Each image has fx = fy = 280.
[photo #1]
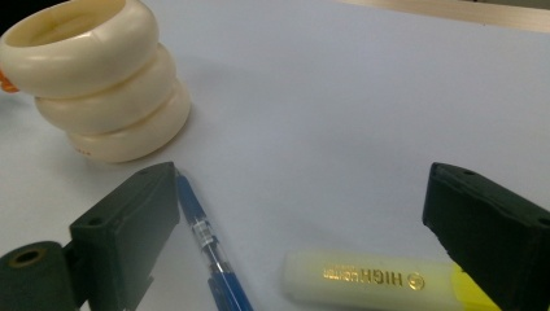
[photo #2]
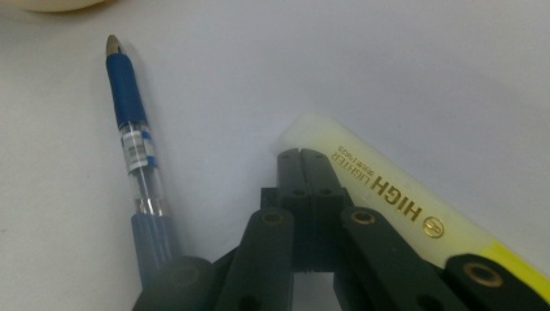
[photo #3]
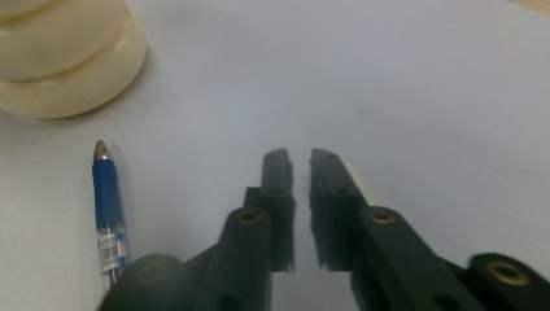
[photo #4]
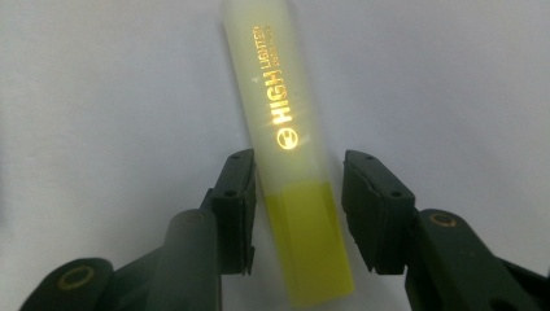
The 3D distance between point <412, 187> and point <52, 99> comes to 15 cm.
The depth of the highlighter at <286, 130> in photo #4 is 11 cm.
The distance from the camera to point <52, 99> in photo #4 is 11 cm.
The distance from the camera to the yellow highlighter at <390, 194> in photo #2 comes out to 9 cm.
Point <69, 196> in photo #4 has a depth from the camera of 11 cm.
